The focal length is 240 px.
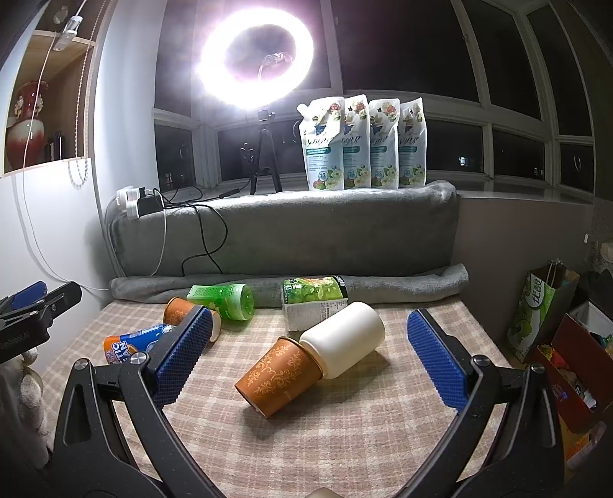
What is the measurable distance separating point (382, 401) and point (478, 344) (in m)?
0.18

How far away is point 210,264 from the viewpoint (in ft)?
1.52

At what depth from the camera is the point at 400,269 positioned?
1.444 feet

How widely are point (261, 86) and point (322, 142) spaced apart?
0.19 metres

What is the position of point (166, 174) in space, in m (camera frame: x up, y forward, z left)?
(0.295, 0.858, 0.615)

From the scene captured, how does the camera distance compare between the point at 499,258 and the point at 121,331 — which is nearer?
the point at 121,331

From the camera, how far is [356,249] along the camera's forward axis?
0.43 m

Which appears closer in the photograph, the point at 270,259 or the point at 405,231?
the point at 405,231

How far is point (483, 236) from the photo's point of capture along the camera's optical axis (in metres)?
0.41

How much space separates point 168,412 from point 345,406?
0.721 feet

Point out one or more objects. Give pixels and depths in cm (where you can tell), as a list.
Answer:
- ring light (255, 63)
- rolled grey blanket (265, 289): 42.7 cm
- green-labelled clear cup (312, 303)
- cream cup (343, 339): 25.3 cm

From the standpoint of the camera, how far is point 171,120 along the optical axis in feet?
2.57

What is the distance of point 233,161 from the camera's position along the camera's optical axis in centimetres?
116.7

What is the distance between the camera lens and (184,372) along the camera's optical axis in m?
0.07

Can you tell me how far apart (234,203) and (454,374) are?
0.44m

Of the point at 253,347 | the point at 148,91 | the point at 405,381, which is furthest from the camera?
the point at 148,91

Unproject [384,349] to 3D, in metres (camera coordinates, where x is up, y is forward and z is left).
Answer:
(-0.153, 0.301, -0.109)

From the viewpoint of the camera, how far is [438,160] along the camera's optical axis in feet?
3.54
